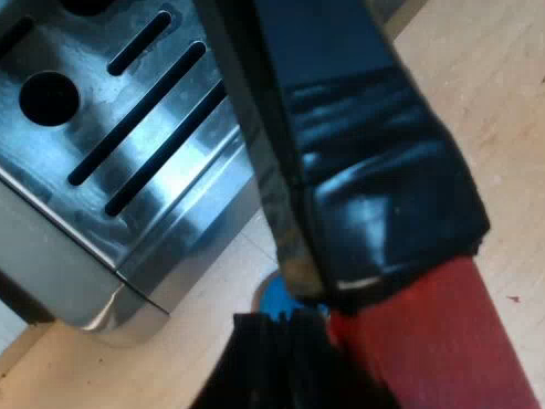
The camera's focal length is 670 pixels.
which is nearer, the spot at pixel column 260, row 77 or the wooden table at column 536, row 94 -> spot at pixel column 260, row 77
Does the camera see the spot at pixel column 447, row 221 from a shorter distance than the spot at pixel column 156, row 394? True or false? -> true
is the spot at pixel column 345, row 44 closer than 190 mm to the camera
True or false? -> true
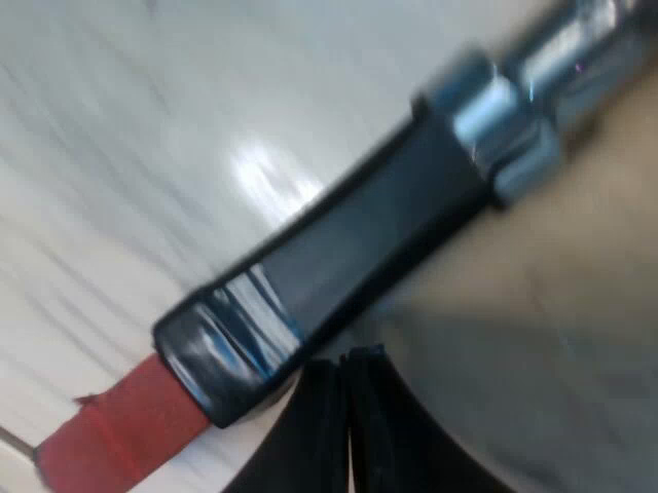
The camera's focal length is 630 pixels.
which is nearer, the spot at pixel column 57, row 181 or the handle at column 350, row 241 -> handle at column 350, row 241
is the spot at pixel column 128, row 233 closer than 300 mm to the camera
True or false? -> true
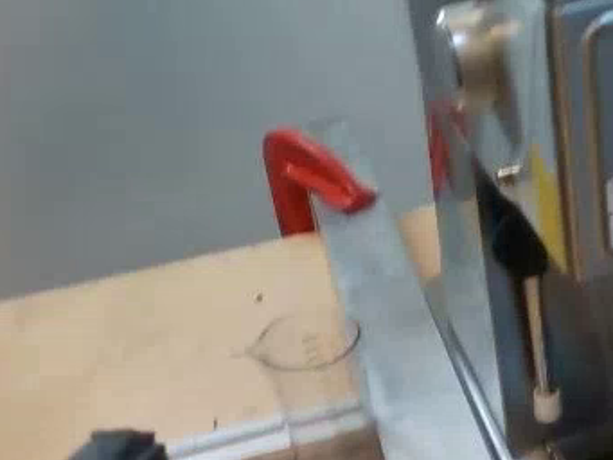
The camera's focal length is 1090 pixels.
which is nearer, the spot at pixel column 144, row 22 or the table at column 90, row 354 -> table at column 90, row 354
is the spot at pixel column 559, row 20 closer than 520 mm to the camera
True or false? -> true
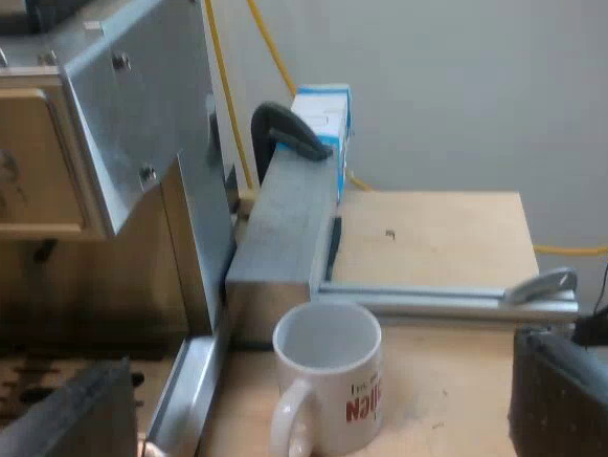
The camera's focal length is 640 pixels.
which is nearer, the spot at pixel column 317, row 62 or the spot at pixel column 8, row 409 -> spot at pixel column 8, row 409
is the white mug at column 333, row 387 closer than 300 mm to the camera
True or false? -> false
